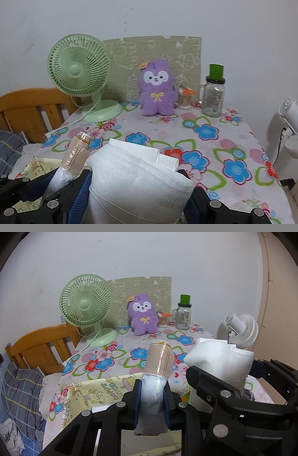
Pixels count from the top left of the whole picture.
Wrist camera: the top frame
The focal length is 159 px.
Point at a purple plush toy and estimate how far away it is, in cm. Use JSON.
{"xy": [157, 89], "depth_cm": 54.5}
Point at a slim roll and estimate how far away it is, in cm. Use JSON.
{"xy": [73, 159], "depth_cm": 13.4}
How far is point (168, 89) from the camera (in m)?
0.550
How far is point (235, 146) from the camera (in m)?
0.387
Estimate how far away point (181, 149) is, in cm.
40.8
